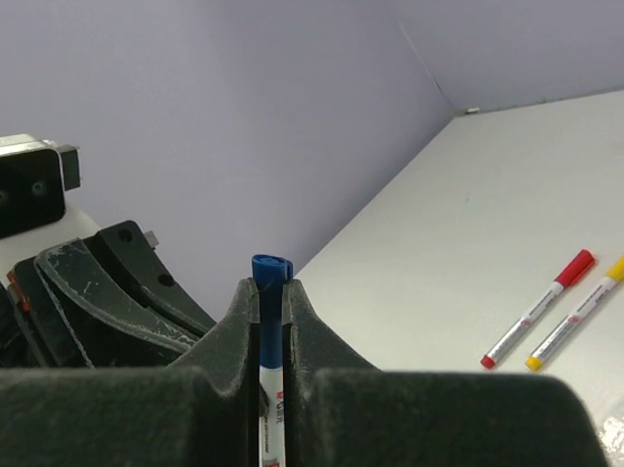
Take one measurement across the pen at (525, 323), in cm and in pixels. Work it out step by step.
True size ~ 14.0 cm
Opposite edges: (486, 366), (590, 253)
Size in pixels = sqrt((590 - 486)**2 + (366 - 253)**2) = 154 px
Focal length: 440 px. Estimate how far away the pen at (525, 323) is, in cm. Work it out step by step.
Depth = focal length * true size / size in pixels = 440 * 14.0 / 154 = 40.0 cm
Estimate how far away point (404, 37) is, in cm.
82.4
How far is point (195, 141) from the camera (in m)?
0.736
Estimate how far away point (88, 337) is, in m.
0.194
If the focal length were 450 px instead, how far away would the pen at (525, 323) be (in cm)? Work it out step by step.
Depth = focal length * true size / size in pixels = 450 * 14.0 / 154 = 40.9 cm
